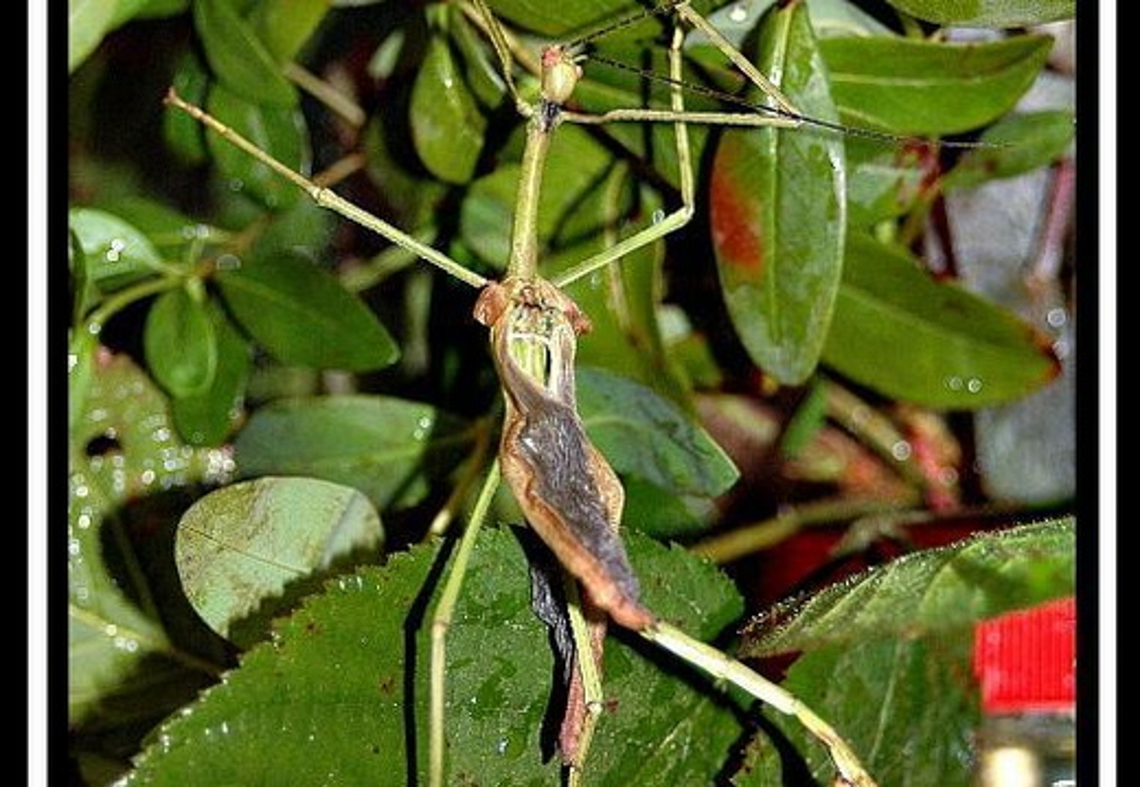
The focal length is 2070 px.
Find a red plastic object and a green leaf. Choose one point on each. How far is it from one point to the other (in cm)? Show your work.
Red plastic object: at (1029, 660), depth ≈ 25.8 cm
Green leaf: at (104, 553), depth ≈ 25.2 cm
Difference in the image plane ≈ 11.5 cm
Depth difference = 25.8 − 25.2 = 0.6 cm
Distance = √(difference in the image plane² + depth difference²) = √(11.5² + 0.6²) = 11.5 cm
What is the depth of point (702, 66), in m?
0.227
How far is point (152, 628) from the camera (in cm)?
25.2
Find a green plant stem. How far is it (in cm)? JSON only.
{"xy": [792, 527], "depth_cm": 28.0}
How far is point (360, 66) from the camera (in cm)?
26.0
